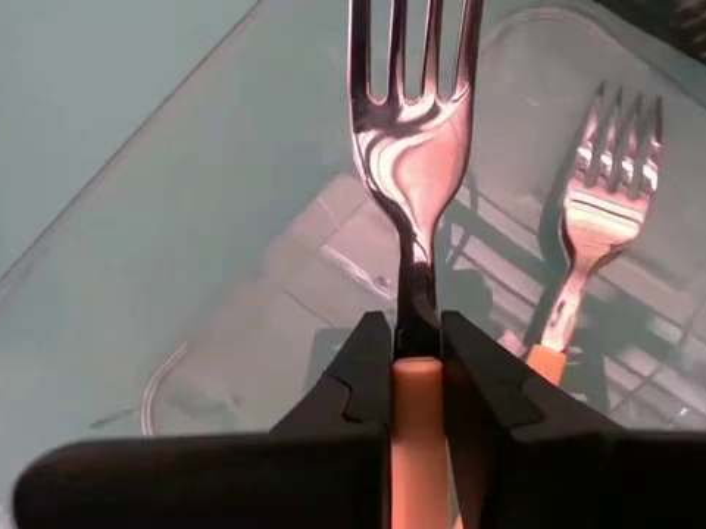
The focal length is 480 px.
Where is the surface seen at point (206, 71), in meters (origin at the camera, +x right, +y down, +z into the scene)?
(-0.060, -0.080, 0.198)

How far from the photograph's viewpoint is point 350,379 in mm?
73

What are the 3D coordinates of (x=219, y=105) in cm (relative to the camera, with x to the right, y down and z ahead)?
(-5.4, -6.5, 19.5)

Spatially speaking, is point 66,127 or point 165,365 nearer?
point 165,365

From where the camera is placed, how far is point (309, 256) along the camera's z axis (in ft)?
0.589

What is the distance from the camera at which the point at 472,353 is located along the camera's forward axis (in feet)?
0.274

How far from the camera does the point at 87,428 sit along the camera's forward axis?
19.1 cm

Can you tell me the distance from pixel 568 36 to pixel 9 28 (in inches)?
9.41

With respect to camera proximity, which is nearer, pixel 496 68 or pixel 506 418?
pixel 506 418

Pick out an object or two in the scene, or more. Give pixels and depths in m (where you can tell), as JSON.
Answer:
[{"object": "silver fork", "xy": [411, 109], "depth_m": 0.096}, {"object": "orange handle", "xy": [547, 363]}]

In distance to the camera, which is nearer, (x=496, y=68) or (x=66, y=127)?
(x=496, y=68)

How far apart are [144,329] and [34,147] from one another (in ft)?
0.318

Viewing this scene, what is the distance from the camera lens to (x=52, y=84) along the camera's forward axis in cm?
21.2

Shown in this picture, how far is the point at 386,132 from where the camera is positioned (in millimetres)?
95

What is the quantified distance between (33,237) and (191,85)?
0.307ft

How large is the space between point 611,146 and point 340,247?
9.9 centimetres

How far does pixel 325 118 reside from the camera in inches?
7.30

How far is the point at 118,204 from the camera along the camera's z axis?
0.654 ft
